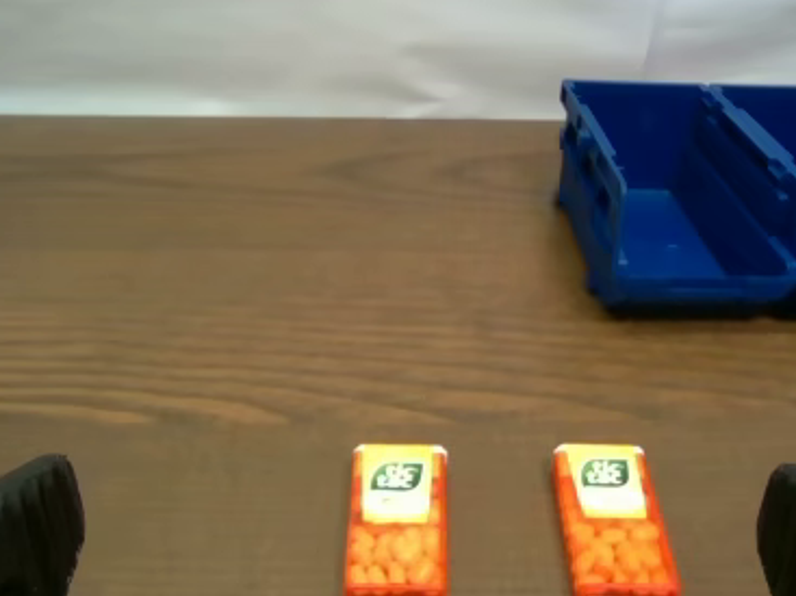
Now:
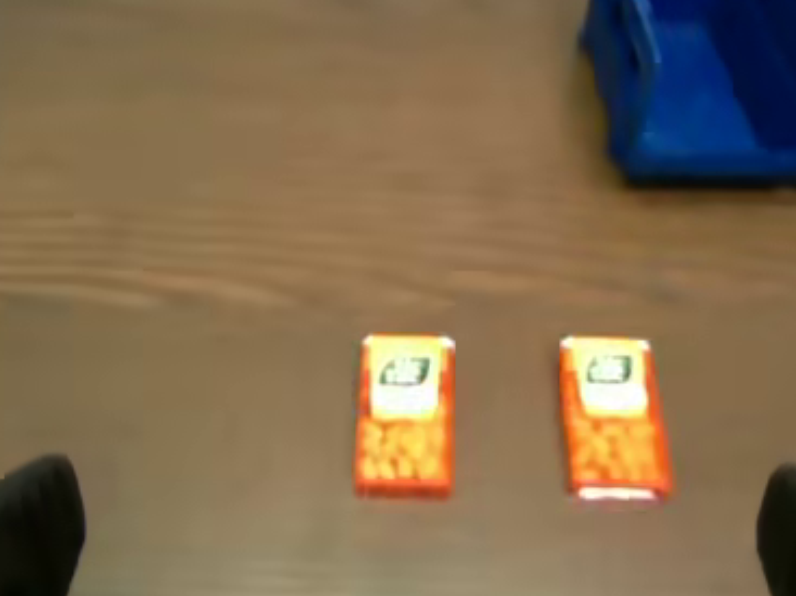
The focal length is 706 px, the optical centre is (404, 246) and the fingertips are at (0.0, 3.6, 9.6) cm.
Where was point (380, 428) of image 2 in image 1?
[372, 535]
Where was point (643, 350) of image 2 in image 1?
[637, 454]
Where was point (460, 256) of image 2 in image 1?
[451, 378]
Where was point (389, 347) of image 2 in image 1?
[381, 454]
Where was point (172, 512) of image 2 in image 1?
out of view
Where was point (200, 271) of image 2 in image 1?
[192, 393]
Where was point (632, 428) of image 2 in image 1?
[634, 530]
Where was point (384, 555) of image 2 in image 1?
out of view
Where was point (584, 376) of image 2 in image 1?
[580, 479]
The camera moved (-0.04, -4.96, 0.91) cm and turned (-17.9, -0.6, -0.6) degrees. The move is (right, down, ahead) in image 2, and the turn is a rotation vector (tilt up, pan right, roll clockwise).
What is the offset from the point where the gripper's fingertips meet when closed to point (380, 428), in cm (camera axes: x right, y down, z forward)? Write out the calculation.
Match in image 1: (372, 535)
Lens distortion: small
Corrected for the turn = (372, 535) rotated by (17.9, 0.6, 0.6) degrees = (380, 300)
Shift in y = 300 − 428 = -128 px
Pixels from centre = 300 − 246 = 54 px
Depth = (focal length × move down − pixels from centre × move ahead) / shift = (706 × (-4.96) − 54 × 0.91) / (-128) = (-3501.76 − 49.14) / (-128) = -3550.9 / (-128) = 27.7 cm
Right of the camera = (x − centre x) × depth / focal length = (380 − 404) × 27.7 / 706 = -0.9 cm
Down from the camera = (y − centre y) × depth / focal length = (428 − 246) × 27.7 / 706 = 7.1 cm
From the fingertips = (right, down, depth) − fingertips = (-0.9, 7.1, 27.7) − (0.0, 3.6, 9.6) = (-0.9, 3.5, 18.1) cm
Between the fingers? no
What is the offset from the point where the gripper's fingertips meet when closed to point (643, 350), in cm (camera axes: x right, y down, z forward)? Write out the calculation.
Match in image 1: (637, 454)
Lens distortion: small
Corrected for the turn = (637, 454) rotated by (17.9, 0.6, 0.6) degrees = (635, 230)
Shift in y = 230 − 350 = -120 px
Pixels from centre = 230 − 246 = -16 px
Depth = (focal length × move down − pixels from centre × move ahead) / shift = (706 × (-4.96) − (-16) × 0.91) / (-120) = (-3501.76 − (-14.56)) / (-120) = -3487.2 / (-120) = 29.1 cm
Right of the camera = (x − centre x) × depth / focal length = (643 − 404) × 29.1 / 706 = 9.9 cm
Down from the camera = (y − centre y) × depth / focal length = (350 − 246) × 29.1 / 706 = 4.3 cm
From the fingertips = (right, down, depth) − fingertips = (9.9, 4.3, 29.1) − (0.0, 3.6, 9.6) = (9.9, 0.7, 19.5) cm
Between the fingers? no
